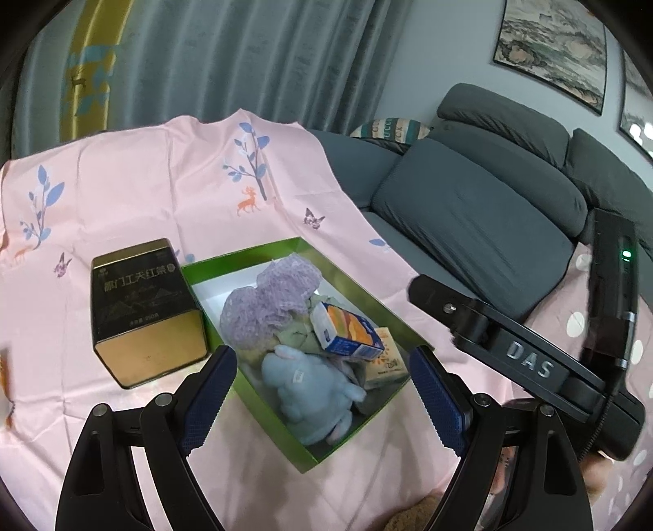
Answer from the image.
**Question:** Roughly how far is the blue plush toy at 310,388 from point 532,362 in the actual scene in cm? A rough figure will do.
**Answer:** 16 cm or so.

**Question:** From where this photo was taken, how far away is the blue plush toy at 310,388 in cm? A rough figure will do.
**Answer:** The blue plush toy at 310,388 sits about 19 cm away.

**Question:** What is the depth separation between point 456,401 and point 339,466, the farther of the two in cm? A rough figure will do.
**Answer:** Point 339,466 is 14 cm farther back.

**Question:** Is it point 532,362 or point 391,490 that's farther from the camera?
**Answer:** Point 391,490 is the more distant one.

**Question:** How far from point 456,401 is point 216,479 in cm? A rough figure will do.
**Answer:** Estimated: 23 cm.

**Question:** How far is point 339,466 away from point 391,490 in cm? A rough figure will do.
**Answer:** Somewhere around 7 cm.

